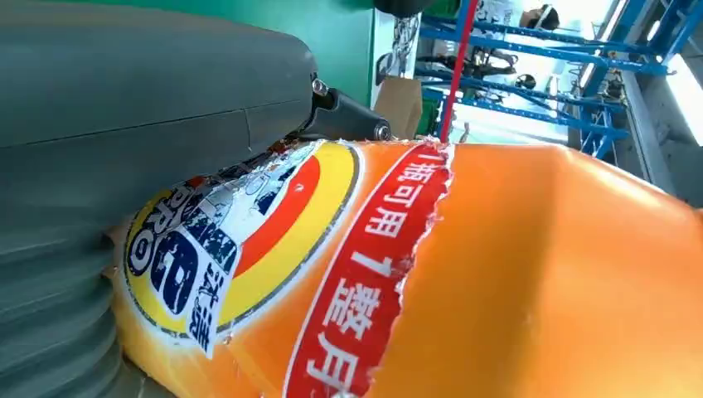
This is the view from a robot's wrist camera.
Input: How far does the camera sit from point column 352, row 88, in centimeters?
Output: 76.2
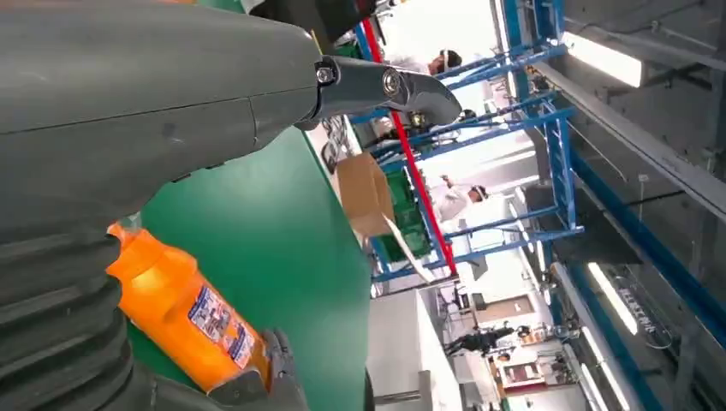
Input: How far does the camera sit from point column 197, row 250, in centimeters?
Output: 45.9
